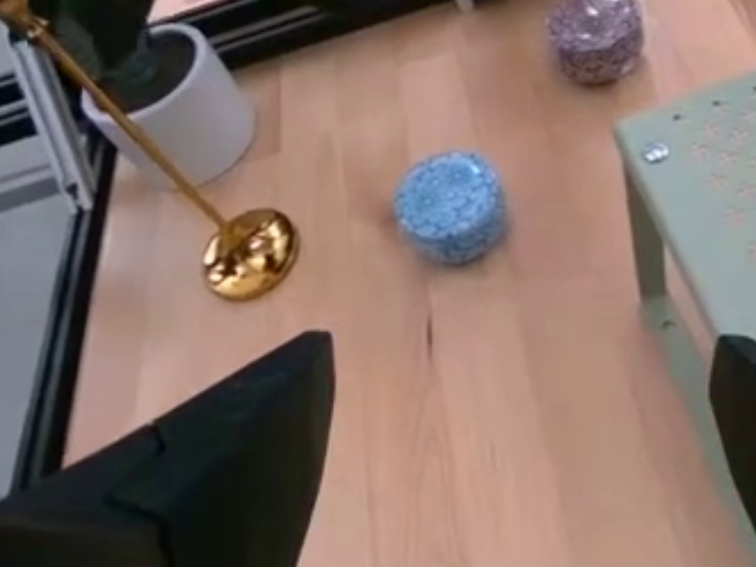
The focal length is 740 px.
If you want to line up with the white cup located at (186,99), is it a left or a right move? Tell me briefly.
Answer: The answer is left.
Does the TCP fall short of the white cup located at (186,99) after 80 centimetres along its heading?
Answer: No.
